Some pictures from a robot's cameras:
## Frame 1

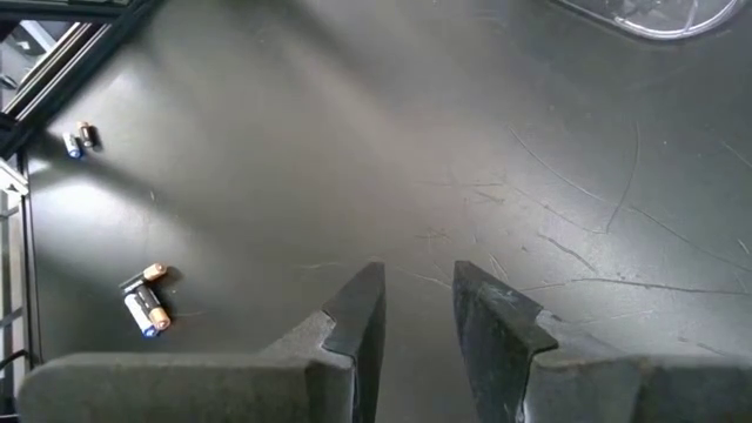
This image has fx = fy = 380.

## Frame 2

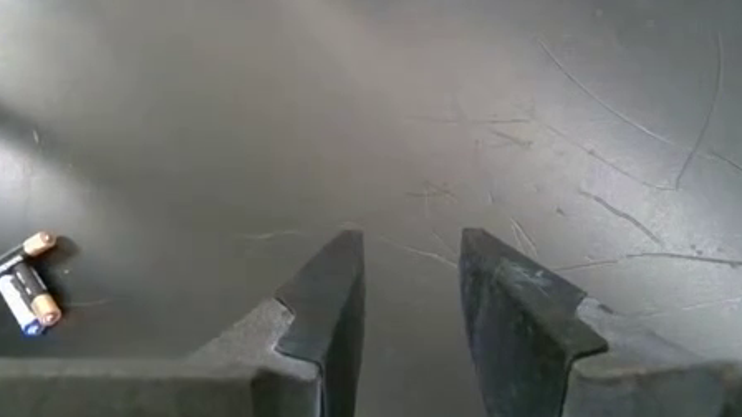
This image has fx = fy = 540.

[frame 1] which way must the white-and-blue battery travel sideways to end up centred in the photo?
Right.
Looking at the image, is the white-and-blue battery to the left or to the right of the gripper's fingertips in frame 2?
Left.
